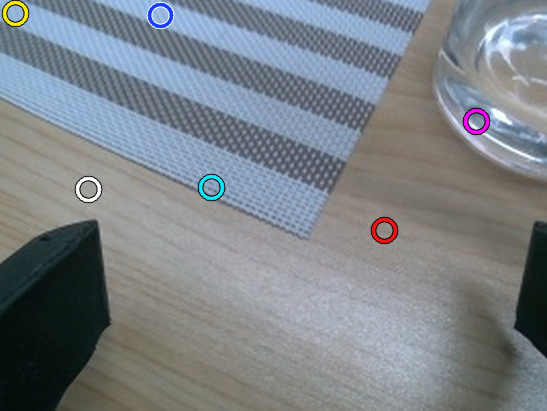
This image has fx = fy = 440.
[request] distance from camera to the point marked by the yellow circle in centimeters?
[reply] Approximately 15.1 centimeters.
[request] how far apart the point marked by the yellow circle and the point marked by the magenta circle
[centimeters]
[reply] Around 15.4 centimeters.
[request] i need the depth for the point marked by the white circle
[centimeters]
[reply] 11.9 centimeters from the camera.
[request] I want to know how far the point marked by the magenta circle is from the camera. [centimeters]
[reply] Roughly 12.6 centimeters from the viewpoint.
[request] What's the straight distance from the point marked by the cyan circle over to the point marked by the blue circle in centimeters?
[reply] I get 7.1 centimeters.
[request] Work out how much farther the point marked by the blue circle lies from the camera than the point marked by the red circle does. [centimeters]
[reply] 3.7 centimeters farther.
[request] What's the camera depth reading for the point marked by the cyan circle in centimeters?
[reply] It's about 12.0 centimeters away.
